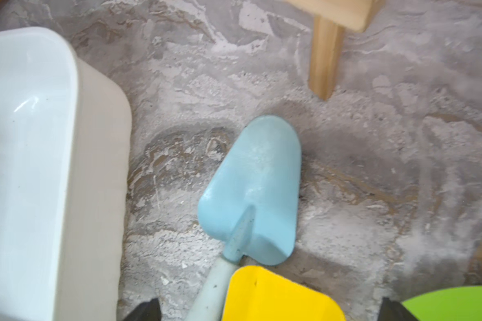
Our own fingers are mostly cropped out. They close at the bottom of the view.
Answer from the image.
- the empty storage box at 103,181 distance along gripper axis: 3.9 in
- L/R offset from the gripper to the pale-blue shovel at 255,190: 0.5 in to the left
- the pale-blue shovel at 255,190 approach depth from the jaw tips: 4.0 in
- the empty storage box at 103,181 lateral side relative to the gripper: left
